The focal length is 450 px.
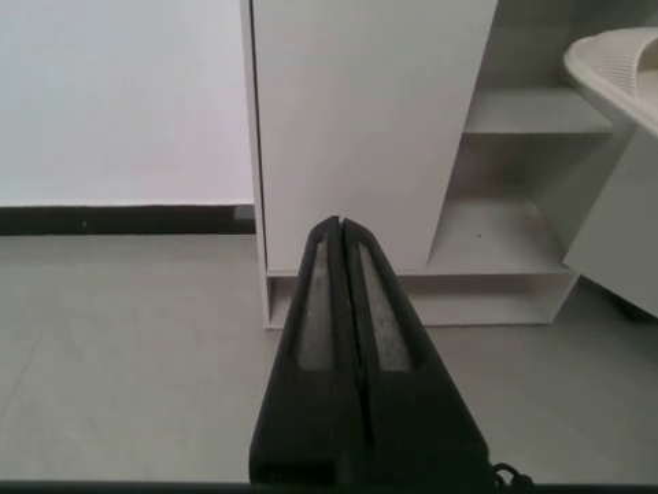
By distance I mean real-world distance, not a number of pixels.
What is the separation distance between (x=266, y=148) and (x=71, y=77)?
428 millimetres

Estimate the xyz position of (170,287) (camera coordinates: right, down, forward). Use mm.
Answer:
(-294, 74, 808)

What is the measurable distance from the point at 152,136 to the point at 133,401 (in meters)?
0.452

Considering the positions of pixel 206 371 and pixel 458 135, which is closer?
pixel 458 135

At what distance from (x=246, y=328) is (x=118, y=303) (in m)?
0.237

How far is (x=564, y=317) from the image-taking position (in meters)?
0.825

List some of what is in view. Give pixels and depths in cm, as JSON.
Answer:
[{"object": "grey tiled floor", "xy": [73, 358], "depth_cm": 69.0}]

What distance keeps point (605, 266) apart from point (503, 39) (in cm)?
38.4

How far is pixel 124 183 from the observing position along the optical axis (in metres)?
0.840

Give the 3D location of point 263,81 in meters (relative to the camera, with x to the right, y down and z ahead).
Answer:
(-0.071, -0.175, 0.474)

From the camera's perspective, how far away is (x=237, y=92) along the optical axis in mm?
743

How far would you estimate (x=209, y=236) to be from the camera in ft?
2.962

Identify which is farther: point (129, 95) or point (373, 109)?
point (129, 95)

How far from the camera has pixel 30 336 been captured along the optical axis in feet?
2.344

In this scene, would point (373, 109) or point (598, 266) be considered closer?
point (373, 109)

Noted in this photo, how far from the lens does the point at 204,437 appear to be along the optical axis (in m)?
0.613

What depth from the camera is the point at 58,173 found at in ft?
2.673

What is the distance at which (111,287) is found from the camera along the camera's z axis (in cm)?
79.9
